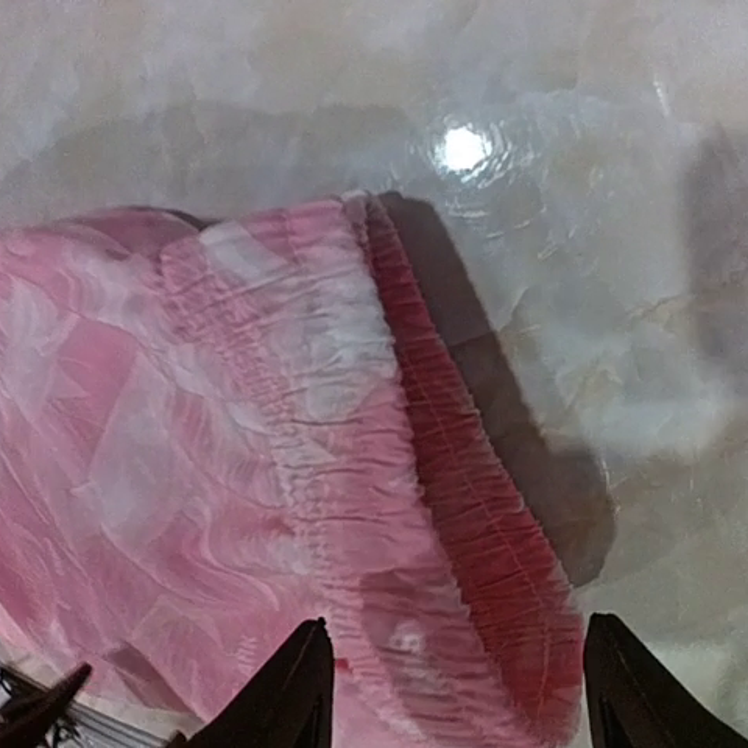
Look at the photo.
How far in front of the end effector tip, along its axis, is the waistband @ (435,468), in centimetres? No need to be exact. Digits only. 5
